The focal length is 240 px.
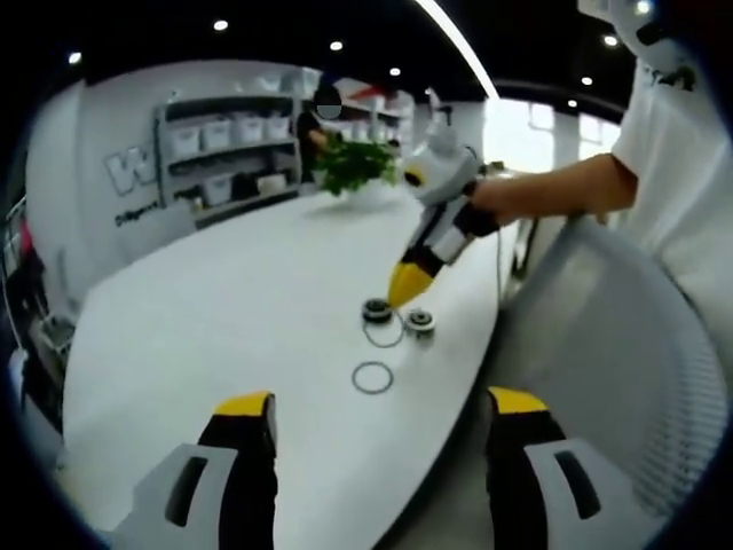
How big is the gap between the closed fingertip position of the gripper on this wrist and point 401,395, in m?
0.129

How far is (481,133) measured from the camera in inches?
157.75

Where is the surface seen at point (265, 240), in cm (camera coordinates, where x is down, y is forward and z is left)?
(-12.8, 69.1, 33.6)

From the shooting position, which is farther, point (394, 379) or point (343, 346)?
point (343, 346)

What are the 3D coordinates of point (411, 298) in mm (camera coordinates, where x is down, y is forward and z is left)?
(17, 235, -37)

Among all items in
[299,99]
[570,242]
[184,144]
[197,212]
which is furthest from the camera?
[299,99]

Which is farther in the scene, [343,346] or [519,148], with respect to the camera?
[519,148]

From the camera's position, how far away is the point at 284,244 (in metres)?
0.638

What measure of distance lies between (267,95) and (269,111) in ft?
1.699

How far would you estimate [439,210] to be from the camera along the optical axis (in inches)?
10.19

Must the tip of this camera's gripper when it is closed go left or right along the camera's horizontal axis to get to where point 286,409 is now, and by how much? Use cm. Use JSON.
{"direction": "left", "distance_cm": 9.2}

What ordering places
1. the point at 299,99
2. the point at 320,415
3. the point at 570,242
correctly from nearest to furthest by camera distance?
the point at 320,415 → the point at 570,242 → the point at 299,99

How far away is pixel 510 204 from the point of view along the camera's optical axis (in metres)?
0.236

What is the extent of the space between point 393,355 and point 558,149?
17.486ft

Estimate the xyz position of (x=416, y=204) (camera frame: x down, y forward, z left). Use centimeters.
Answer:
(-33.6, 101.5, -18.5)

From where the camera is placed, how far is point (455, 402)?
0.214 m

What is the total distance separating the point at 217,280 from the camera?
47.1cm

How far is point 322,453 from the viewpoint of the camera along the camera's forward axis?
6.80 inches

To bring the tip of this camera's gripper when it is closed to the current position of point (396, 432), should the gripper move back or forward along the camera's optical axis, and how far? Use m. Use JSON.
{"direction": "forward", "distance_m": 0.076}

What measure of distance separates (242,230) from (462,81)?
5.516 m

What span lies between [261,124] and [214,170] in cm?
72.2

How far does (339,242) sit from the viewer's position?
62.6 cm

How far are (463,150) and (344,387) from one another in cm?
27.7

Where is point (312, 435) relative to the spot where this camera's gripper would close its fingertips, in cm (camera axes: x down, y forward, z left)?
(8.5, 7.2, 6.1)

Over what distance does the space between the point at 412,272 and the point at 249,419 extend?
18.3cm

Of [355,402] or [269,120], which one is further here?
[269,120]

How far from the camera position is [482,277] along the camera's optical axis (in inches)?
17.06
